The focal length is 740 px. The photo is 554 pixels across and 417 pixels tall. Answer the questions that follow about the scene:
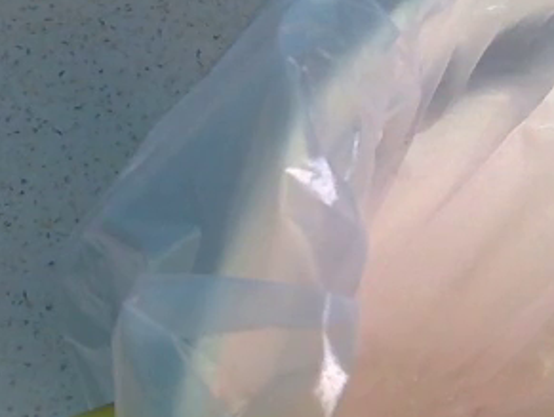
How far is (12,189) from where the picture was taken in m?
0.387

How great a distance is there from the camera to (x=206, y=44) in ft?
1.515

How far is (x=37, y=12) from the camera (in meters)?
0.437

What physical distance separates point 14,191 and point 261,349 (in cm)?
35.4

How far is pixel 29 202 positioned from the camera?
0.387 metres

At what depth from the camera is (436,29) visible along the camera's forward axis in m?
0.090

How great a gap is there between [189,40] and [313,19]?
1.296 feet

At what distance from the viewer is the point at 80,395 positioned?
0.356 metres

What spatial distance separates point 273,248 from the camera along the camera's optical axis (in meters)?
0.066

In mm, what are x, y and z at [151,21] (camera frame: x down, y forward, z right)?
(-118, 458, -79)

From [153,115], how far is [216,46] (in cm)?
6.7

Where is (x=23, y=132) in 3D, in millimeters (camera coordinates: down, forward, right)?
(-43, 403, -143)

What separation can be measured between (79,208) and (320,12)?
33.5 cm

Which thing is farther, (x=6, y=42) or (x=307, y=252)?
(x=6, y=42)

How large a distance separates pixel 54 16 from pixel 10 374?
0.219 meters

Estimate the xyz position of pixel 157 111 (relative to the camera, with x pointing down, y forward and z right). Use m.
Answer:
(-0.057, 0.433, -0.071)

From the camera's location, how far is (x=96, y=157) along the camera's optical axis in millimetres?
409

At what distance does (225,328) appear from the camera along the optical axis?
0.062 meters
